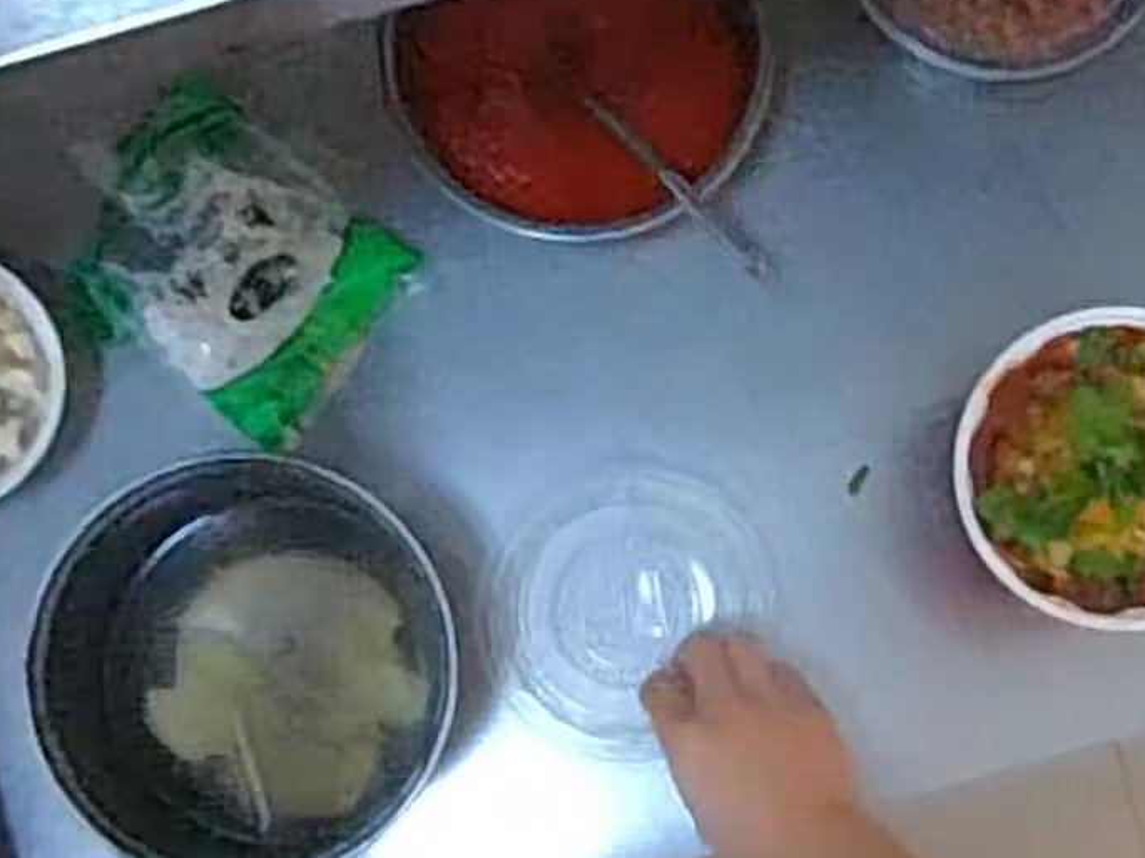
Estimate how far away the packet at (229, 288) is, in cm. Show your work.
Edge pixels: (97, 153), (354, 366)
True span ≈ 18.6 cm
Apparent span = √((354 − 97)² + (366 − 153)²) = 334 px
Focal length ≈ 1310 px
Distance = focal length × true span / apparent span = 1310 × 18.6 / 334 = 73.0 cm
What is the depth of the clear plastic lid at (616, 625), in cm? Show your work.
Edge pixels: (718, 488), (528, 710)
True span ≈ 16.4 cm
Apparent span = √((718 − 528)² + (710 − 488)²) = 292 px
Distance = focal length × true span / apparent span = 1310 × 16.4 / 292 = 73.6 cm
